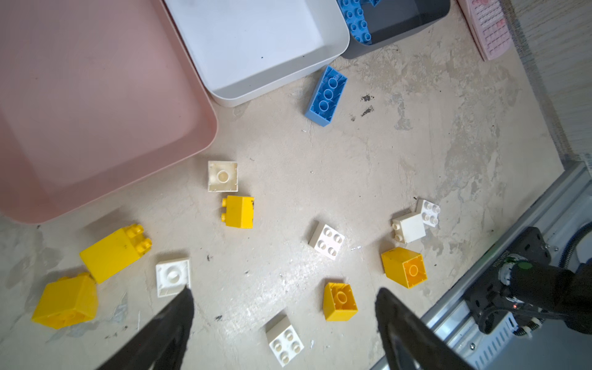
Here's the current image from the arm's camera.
Question: Is the pink tray near 108,111 closest to the left or right edge of the photo?
Answer: left

Question: With y measured downward from the top of the image, whose center has the higher y number, the white lego near 286,346 or the blue lego near 325,98?
Answer: the white lego

